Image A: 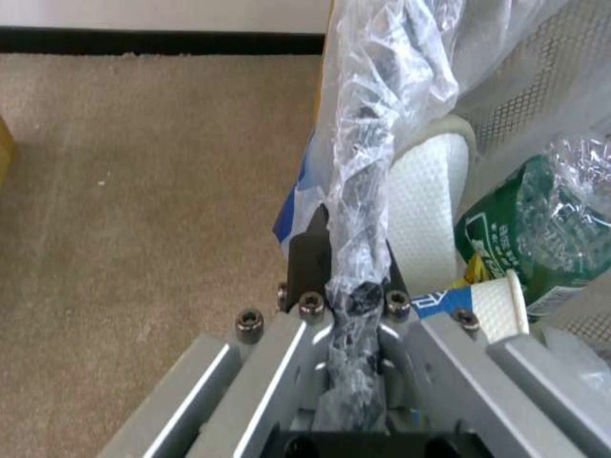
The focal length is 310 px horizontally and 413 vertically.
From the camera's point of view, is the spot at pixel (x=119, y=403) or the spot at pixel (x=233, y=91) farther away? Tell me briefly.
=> The more distant is the spot at pixel (x=233, y=91).
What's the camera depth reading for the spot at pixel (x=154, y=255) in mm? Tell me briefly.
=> Roughly 536 mm.
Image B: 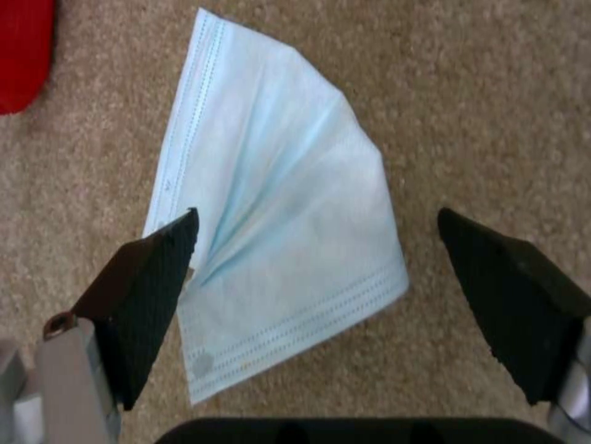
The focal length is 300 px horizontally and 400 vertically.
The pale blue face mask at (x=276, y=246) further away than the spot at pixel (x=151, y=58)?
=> No.
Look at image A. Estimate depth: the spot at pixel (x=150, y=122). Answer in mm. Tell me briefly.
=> 693 mm or so.
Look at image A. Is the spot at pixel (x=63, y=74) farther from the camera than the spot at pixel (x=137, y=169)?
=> Yes.
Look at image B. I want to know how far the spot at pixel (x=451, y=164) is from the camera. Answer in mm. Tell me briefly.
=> The depth is 117 mm.
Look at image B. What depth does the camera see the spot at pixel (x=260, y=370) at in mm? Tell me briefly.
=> About 135 mm.
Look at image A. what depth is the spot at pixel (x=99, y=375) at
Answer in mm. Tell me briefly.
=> Approximately 431 mm.
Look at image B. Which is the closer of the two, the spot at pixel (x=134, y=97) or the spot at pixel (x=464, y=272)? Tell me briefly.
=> The spot at pixel (x=464, y=272) is the nearer one.
